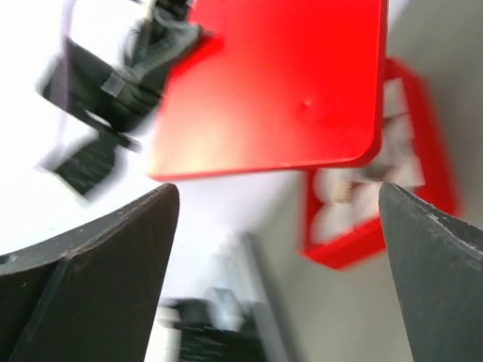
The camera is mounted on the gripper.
Can you tell me the distance from the gripper's fingers to the red box seen at column 341, row 202?
Answer: 37.8 centimeters
